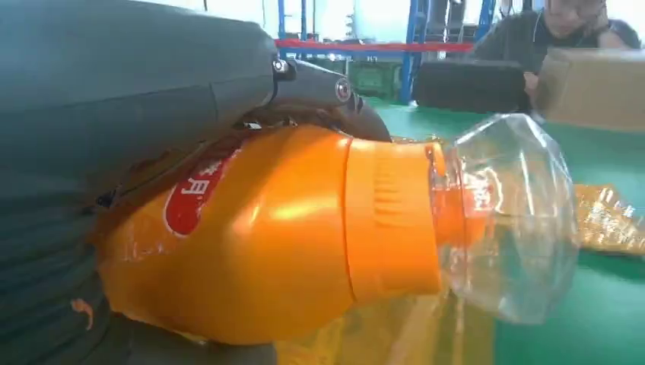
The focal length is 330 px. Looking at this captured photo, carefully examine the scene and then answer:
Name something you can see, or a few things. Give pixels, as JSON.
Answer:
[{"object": "transparent cap", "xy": [509, 212]}]

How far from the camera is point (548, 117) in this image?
1.995ft

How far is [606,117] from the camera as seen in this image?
0.571m

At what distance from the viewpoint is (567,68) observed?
577mm

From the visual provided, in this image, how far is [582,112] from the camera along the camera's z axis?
58.4 cm

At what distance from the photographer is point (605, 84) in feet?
1.842

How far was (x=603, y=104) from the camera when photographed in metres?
0.569

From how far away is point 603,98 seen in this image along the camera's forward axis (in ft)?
1.861
